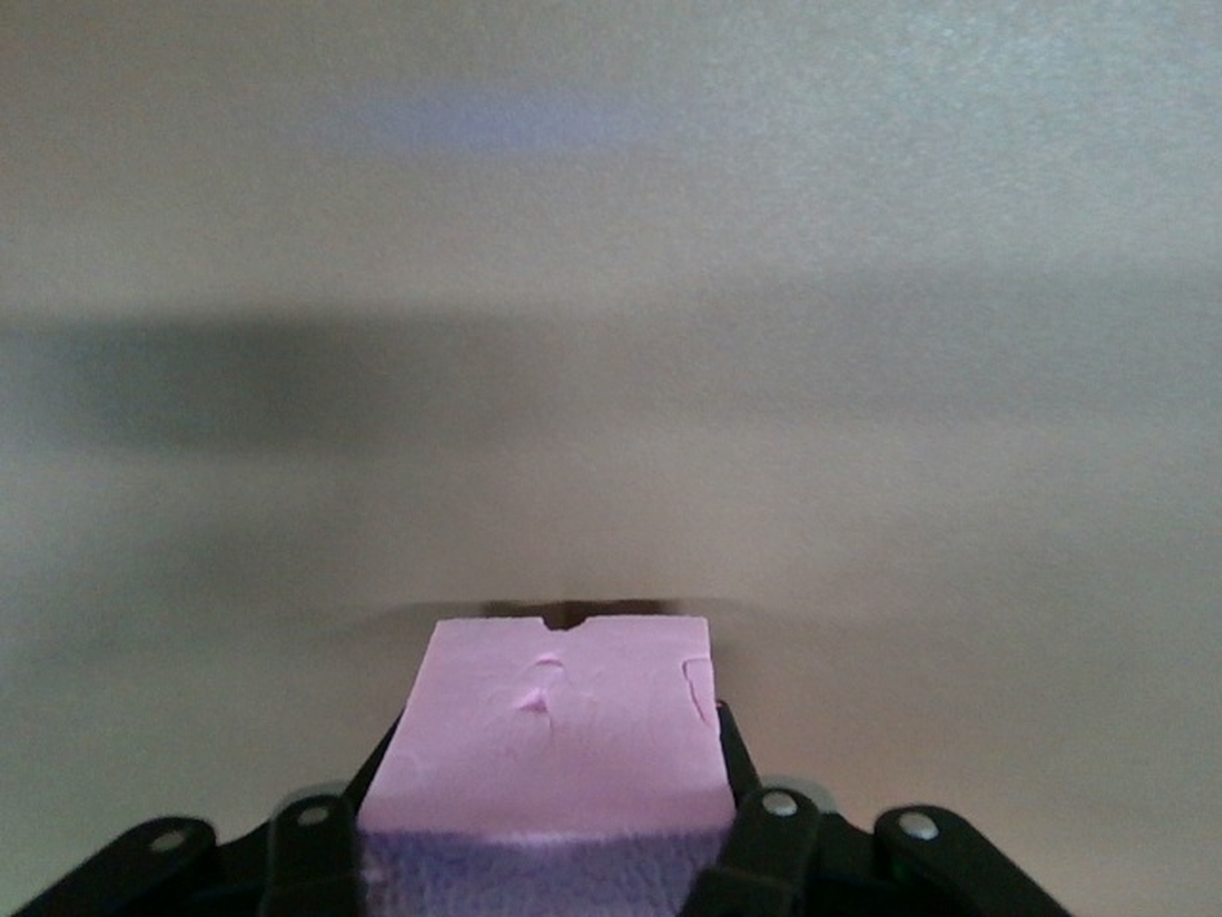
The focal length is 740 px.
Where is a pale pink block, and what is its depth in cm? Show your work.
Position in the image: (541, 734)
Edges: (398, 730), (717, 725)
Span in pixels = sqrt((717 - 398)^2 + (730 - 725)^2) = 319 px
Physical span ≈ 5.6 cm
Distance from the camera = focal length * physical span / span in pixels = 740 * 5.6 / 319 = 13.0 cm
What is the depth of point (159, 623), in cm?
18.7
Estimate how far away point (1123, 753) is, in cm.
19.1
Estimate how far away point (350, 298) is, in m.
0.160
